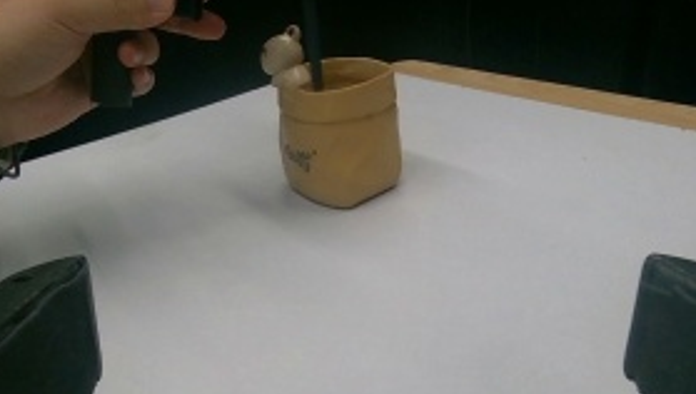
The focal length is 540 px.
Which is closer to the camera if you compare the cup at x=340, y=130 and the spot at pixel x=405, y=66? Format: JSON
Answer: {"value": "cup at x=340, y=130"}
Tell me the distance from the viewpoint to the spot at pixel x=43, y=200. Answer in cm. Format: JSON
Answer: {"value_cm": 41.1}
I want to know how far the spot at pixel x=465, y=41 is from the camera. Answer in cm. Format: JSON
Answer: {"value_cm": 152.2}
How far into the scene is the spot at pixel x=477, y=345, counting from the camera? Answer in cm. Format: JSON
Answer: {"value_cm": 22.9}
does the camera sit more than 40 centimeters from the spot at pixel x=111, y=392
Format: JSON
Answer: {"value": false}
